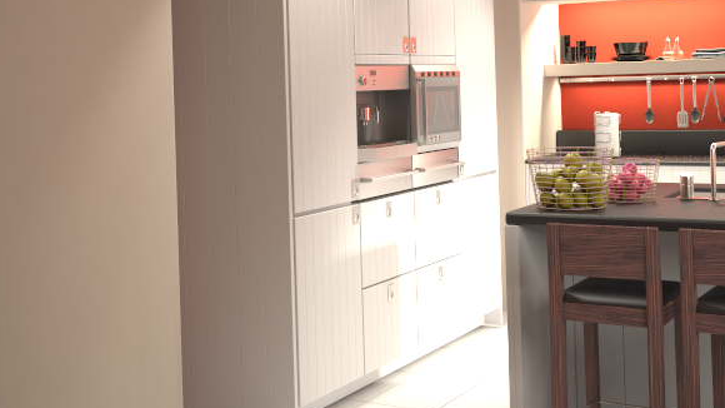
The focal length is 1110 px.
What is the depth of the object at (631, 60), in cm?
768.6
